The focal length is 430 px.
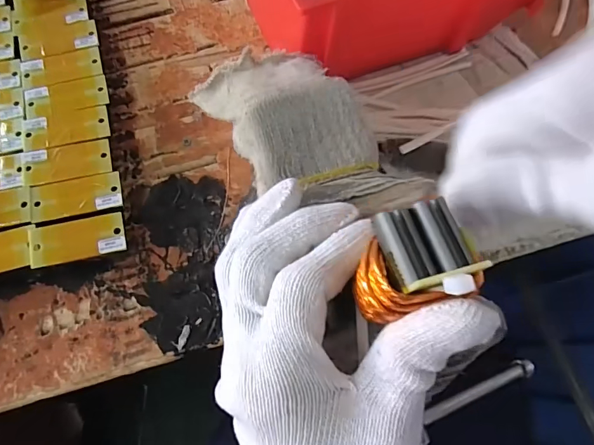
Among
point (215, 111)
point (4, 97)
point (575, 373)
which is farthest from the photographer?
point (575, 373)

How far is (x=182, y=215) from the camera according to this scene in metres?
0.356

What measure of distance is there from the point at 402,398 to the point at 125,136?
320 millimetres

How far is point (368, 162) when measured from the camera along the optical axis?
26.3 cm

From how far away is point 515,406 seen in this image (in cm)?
51.5

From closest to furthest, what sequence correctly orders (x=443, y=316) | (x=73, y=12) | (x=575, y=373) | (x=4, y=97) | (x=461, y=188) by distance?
(x=443, y=316)
(x=461, y=188)
(x=4, y=97)
(x=73, y=12)
(x=575, y=373)

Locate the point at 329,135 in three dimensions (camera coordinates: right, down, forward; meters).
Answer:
(0.019, -0.054, 0.265)

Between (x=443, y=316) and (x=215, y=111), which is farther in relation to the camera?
(x=215, y=111)

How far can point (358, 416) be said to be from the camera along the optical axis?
176mm

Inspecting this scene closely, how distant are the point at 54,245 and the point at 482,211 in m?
0.286

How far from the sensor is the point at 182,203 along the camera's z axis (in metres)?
0.358

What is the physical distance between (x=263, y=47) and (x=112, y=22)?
0.162 meters

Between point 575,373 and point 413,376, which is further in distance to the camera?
point 575,373

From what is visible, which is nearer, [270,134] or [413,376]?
[413,376]

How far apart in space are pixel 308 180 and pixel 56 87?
0.253 metres

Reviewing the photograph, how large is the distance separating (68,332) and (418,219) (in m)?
0.279

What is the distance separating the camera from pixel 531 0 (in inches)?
16.42

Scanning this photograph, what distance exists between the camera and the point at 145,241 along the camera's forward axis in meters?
0.345

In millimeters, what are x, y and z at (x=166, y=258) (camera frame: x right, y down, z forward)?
(-108, 30, 341)

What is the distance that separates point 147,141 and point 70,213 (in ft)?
0.334

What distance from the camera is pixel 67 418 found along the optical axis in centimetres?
80.0

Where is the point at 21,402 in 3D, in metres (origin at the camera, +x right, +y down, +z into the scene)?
(-0.208, 0.136, 0.299)

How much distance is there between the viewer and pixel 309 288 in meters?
0.180
